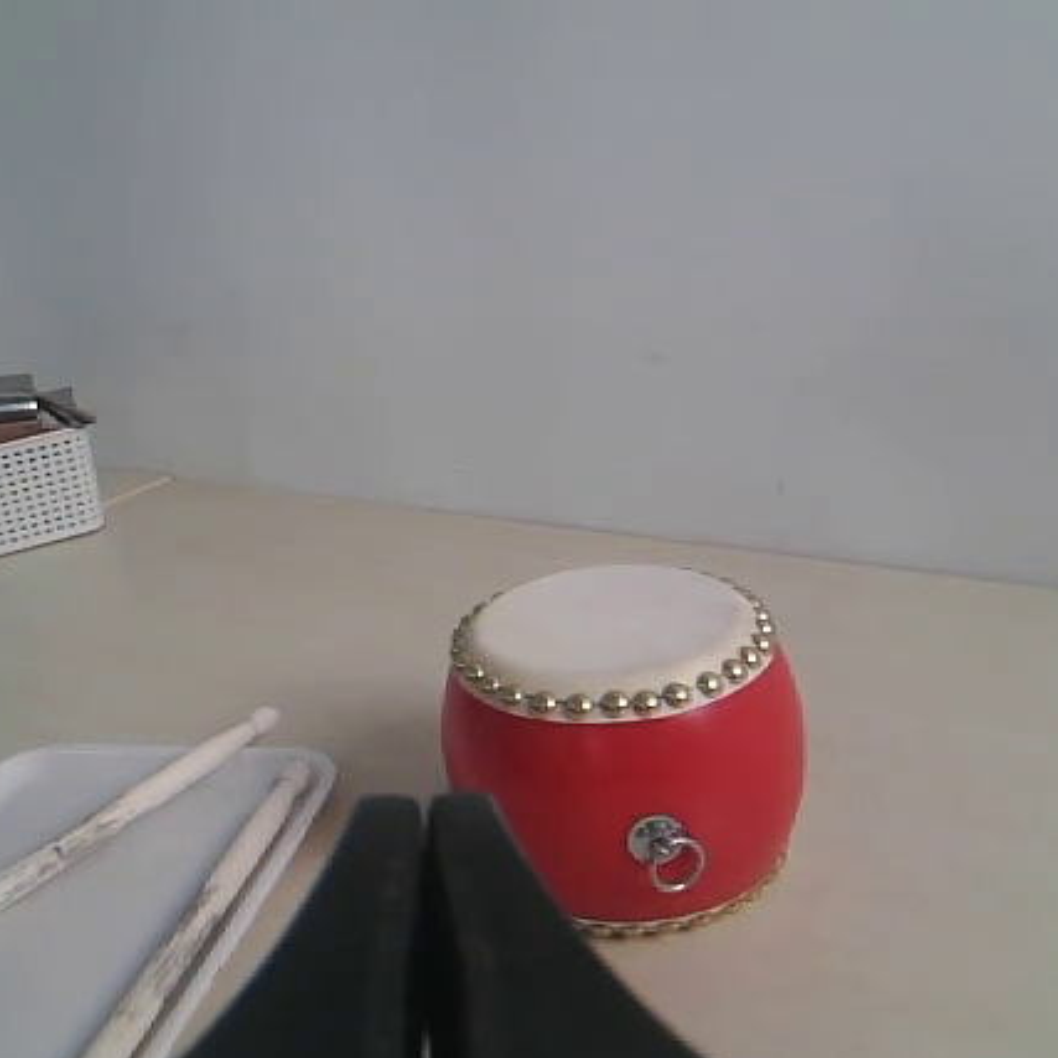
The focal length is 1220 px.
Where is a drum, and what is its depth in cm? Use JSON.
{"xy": [620, 707], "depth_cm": 41.1}
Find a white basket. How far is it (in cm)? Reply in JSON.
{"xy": [8, 496], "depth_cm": 99.9}
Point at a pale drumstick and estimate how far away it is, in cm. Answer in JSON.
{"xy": [43, 865], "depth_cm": 53.7}
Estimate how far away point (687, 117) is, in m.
0.68
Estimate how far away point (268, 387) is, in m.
1.00
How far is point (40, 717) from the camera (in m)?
0.71
